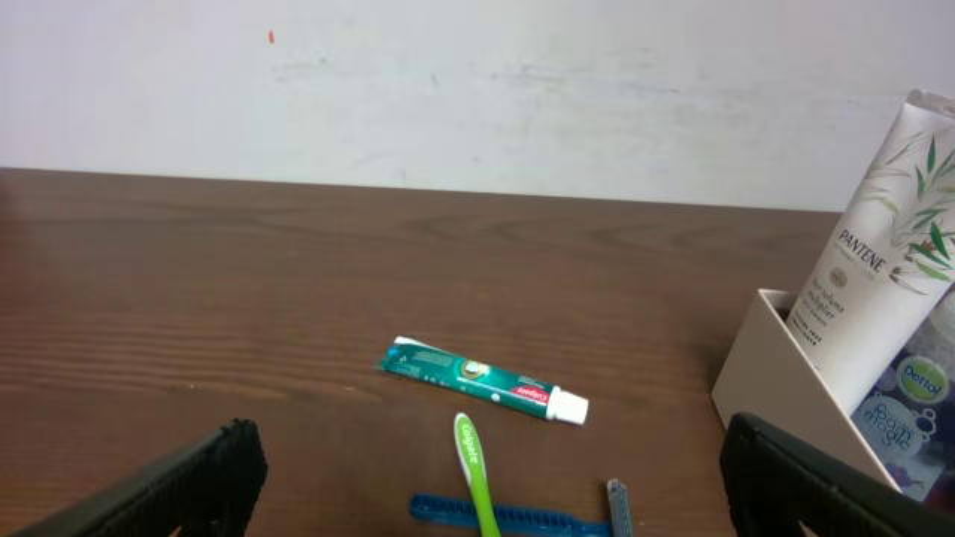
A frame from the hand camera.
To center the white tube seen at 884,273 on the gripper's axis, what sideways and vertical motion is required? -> right 18.7 cm; down 2.7 cm
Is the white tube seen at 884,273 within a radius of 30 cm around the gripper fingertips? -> yes
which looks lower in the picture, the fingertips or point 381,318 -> the fingertips
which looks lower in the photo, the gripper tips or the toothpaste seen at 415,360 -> the gripper tips
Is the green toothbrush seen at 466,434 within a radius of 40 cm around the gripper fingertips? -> yes
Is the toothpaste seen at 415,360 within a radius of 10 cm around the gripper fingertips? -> no
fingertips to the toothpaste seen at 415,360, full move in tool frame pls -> left 4.5 cm; down 13.1 cm; forward 20.3 cm
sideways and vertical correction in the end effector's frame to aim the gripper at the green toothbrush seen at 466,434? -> left 0.8 cm; down 13.5 cm
